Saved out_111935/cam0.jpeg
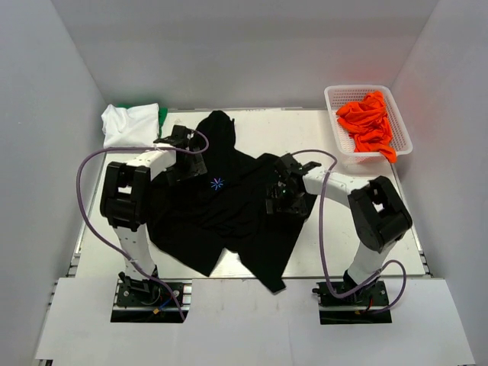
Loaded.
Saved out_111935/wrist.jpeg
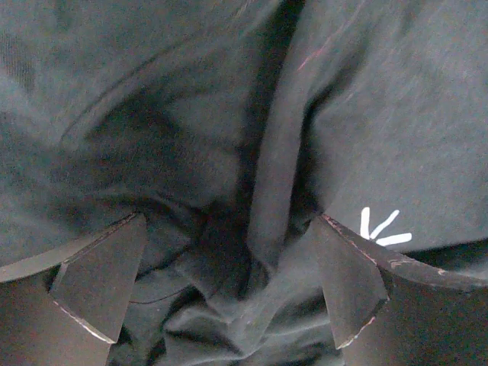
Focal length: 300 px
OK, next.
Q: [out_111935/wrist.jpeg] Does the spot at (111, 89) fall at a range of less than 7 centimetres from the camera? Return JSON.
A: {"value": false}
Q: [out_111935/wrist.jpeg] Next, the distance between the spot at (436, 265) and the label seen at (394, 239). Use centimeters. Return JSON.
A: {"value_cm": 3.2}
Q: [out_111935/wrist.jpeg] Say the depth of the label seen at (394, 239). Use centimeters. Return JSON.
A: {"value_cm": 17.7}
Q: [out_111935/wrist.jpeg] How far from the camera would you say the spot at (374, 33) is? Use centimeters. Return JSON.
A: {"value_cm": 11.2}
